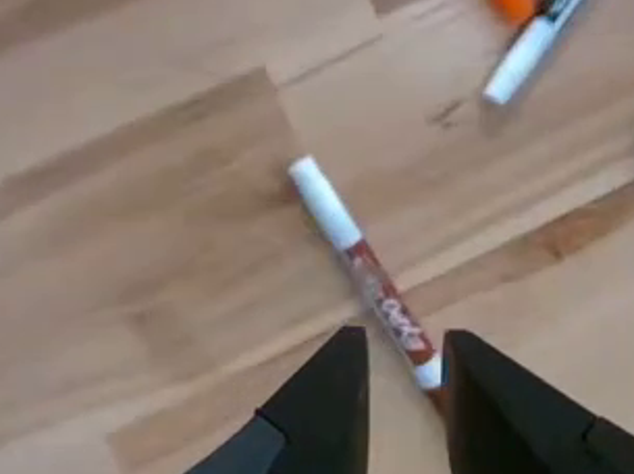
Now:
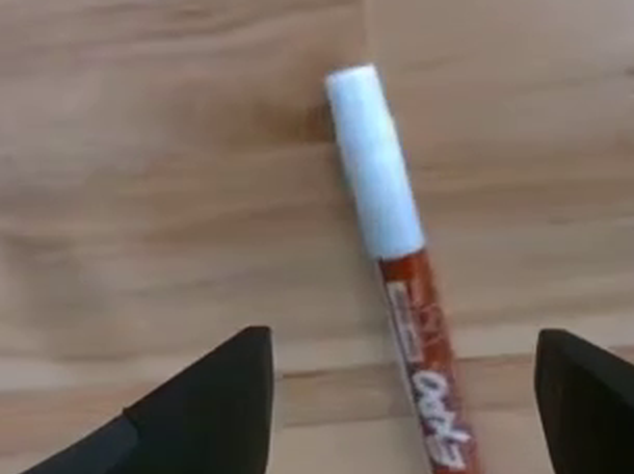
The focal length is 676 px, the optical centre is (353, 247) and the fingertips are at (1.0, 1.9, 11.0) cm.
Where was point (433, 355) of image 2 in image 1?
[387, 292]
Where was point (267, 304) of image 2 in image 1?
[291, 302]
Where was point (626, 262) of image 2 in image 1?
[463, 211]
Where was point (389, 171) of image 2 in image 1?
[333, 204]
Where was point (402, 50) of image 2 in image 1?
[320, 142]
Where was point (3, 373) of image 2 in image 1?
[143, 404]
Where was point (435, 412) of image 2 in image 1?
[399, 321]
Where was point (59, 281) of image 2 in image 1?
[165, 333]
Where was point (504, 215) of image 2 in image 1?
[395, 206]
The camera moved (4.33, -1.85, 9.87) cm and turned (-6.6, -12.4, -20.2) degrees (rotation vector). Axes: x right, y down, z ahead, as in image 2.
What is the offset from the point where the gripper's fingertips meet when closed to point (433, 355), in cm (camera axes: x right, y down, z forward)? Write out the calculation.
Same point in image 1: (387, 292)
Lens distortion: small
Corrected for the turn = (387, 292) rotated by (6.6, 12.4, 20.2) degrees = (530, 251)
Shift in y = 251 − 355 = -104 px
Pixels from centre = 251 − 247 = 4 px
Depth = (focal length × move down − pixels from centre × move ahead) ÷ shift = (676 × (-1.85) − 4 × 9.87) ÷ (-104) = (-1250.6 − 39.48) ÷ (-104) = -1290.08 ÷ (-104) = 12.4 cm
Right of the camera = (x − centre x) × depth ÷ focal length = (433 − 353) × 12.4 ÷ 676 = 1.5 cm
Down from the camera = (y − centre y) × depth ÷ focal length = (355 − 247) × 12.4 ÷ 676 = 2.0 cm
From the fingertips = (right, down, depth) − fingertips = (1.5, 2.0, 12.4) − (1.0, 1.9, 11.0) = (0.5, 0.1, 1.4) cm
Would the fingertips close on that exact spot? maybe
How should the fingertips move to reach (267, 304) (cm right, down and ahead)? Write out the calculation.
Same point in image 1: (291, 302)
Lens distortion: small
Corrected for the turn = (291, 302) rotated by (6.6, 12.4, 20.2) degrees = (433, 226)
Shift in x = 433 − 267 = 166 px
Pixels from centre = 433 − 353 = 80 px
Depth = (focal length × move right − pixels from centre × move ahead) ÷ shift = (676 × 4.33 − 80 × 9.87) ÷ 166 = (2927.08 − 789.6) ÷ 166 = 2137.48 ÷ 166 = 12.9 cm
Right of the camera = (x − centre x) × depth ÷ focal length = (267 − 353) × 12.9 ÷ 676 = -1.6 cm
Down from the camera = (y − centre y) × depth ÷ focal length = (304 − 247) × 12.9 ÷ 676 = 1.1 cm
From the fingertips = (right, down, depth) − fingertips = (-1.6, 1.1, 12.9) − (1.0, 1.9, 11.0) = (-2.6, -0.8, 1.9) cm
Would the fingertips close on that exact spot? no
